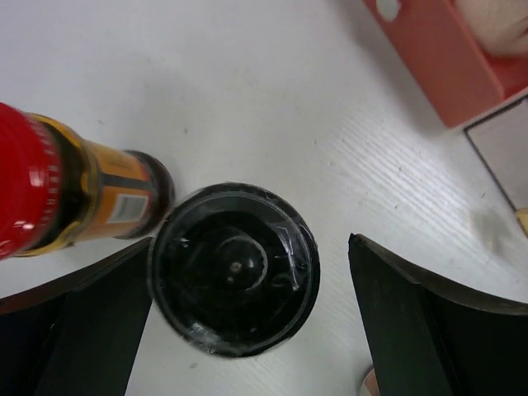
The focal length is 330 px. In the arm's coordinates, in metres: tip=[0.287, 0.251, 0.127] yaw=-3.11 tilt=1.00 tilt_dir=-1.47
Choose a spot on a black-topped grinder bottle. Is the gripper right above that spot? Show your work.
Black-topped grinder bottle: at (234, 268)
Where the gripper would land: (254, 242)
Gap right in the image ≈ -0.002 m
Gap up in the image ≈ -0.009 m
Image right, in the arm's axes = (cos(yaw), sin(yaw)) = (cos(-3.11), sin(-3.11)) = (-1.000, -0.032)
Image up, in the arm's axes = (-sin(yaw), cos(yaw)) = (0.032, -1.000)
Move = gap right · image right + gap up · image up = -0.002 · (-1.000, -0.032) + (-0.009) · (0.032, -1.000) = (0.002, 0.009) m
Goal = tip + move = (0.287, 0.251) + (0.002, 0.009) = (0.289, 0.260) m
Distance to move = √(0.002² + 0.009²) = 0.009 m
Lined up (within 0.02 m)? 0.009 < 0.02, so yes
